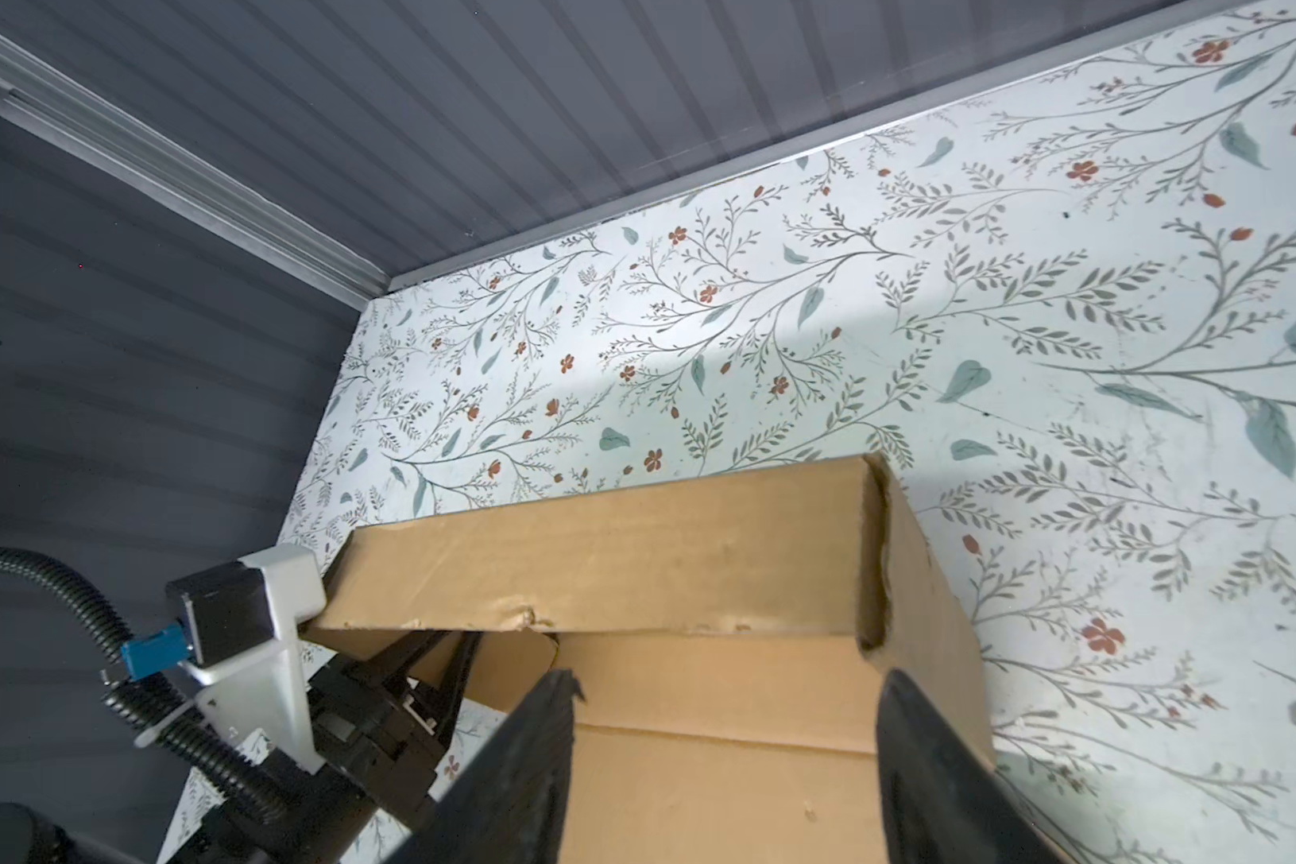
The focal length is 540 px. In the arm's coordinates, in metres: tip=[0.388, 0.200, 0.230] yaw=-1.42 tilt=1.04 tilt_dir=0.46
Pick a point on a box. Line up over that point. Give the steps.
Box: pixel (729, 602)
Going straight down, the gripper lands at: (919, 699)
Offset right in the image ≈ -0.019 m
Offset up in the image ≈ 0.022 m
Image right, in the arm's axes = (cos(yaw), sin(yaw)) = (cos(-1.42), sin(-1.42)) = (0.150, -0.989)
Image up, in the arm's axes = (-sin(yaw), cos(yaw)) = (0.989, 0.150)
Move = offset right × image right + offset up × image up = -0.019 × (0.150, -0.989) + 0.022 × (0.989, 0.150) = (0.019, 0.022) m
Target = tip + move = (0.388, 0.200) + (0.019, 0.022) = (0.407, 0.222) m
Length of the move = √(0.019² + 0.022²) = 0.029 m
Lined up before moving (within 0.02 m)? 0.029 ≥ 0.02, so no
